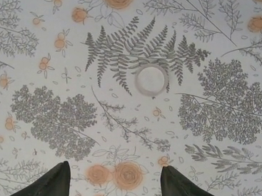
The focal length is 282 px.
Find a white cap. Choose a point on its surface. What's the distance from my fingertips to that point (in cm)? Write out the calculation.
Where the fingertips would meet: at (115, 169), depth ≈ 14.9 cm
White cap: at (150, 79), depth ≈ 36.1 cm
Ahead = object depth - fingertip depth = 36.1 - 14.9 = 21.2 cm
Right of the fingertips ≈ 4.3 cm
Down from the fingertips ≈ -8.9 cm
Distance = √(ahead² + right² + down²) = √(21.2² + 4.3² + (-8.9)²) = 23.4 cm
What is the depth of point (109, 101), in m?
0.37
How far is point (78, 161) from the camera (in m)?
0.39
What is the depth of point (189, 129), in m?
0.36
